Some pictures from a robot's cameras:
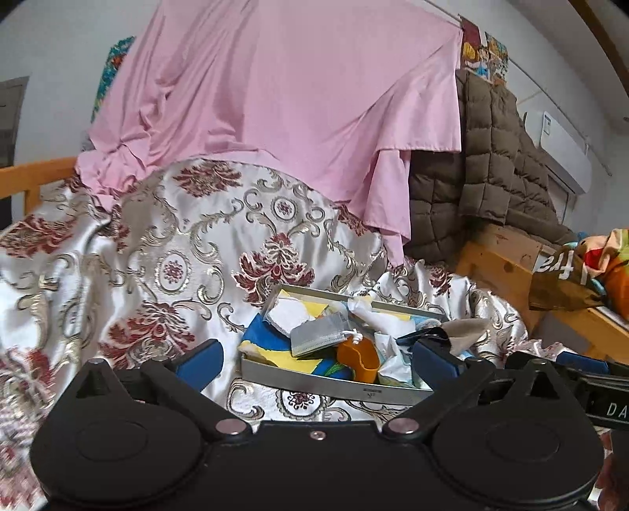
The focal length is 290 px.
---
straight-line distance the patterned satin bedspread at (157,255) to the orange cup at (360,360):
38.0 centimetres
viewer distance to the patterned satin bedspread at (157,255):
46.5 centimetres
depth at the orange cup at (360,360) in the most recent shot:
37.2 centimetres
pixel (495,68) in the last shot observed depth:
106.5 centimetres
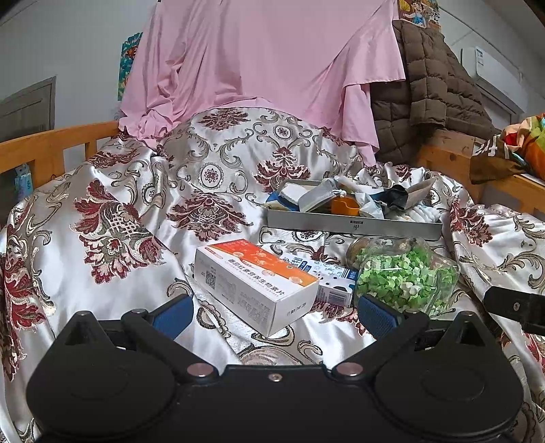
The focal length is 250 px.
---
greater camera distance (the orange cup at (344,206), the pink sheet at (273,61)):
The pink sheet
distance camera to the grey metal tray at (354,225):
45.8 centimetres
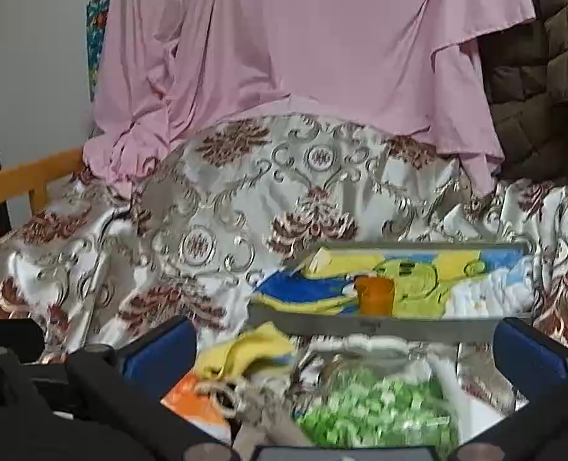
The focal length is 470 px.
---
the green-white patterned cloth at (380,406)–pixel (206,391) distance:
15.9 centimetres
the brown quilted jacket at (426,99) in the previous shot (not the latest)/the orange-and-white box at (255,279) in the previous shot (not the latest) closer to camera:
The orange-and-white box
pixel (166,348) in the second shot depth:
6.8 centimetres
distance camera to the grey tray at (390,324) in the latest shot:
51.2 centimetres
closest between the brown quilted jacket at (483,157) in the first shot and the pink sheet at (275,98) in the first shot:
The brown quilted jacket
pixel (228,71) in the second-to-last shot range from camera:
97.4 centimetres
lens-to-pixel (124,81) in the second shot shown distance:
94.8 centimetres
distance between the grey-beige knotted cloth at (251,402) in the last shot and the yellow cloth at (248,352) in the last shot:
7.4 centimetres
